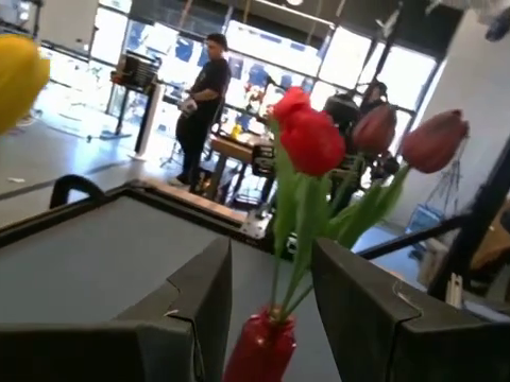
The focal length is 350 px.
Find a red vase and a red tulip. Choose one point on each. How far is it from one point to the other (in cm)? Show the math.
Red vase: at (266, 343), depth ≈ 29.7 cm
Red tulip: at (431, 142), depth ≈ 22.9 cm
Gap across the image ≈ 19.5 cm
Depth gap = 29.7 − 22.9 = 6.8 cm
Straight-line distance = √(gap across the image² + depth gap²) = √(19.5² + 6.8²) = 20.7 cm
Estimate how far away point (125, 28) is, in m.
4.64
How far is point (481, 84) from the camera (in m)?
4.24
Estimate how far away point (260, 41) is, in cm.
459.5
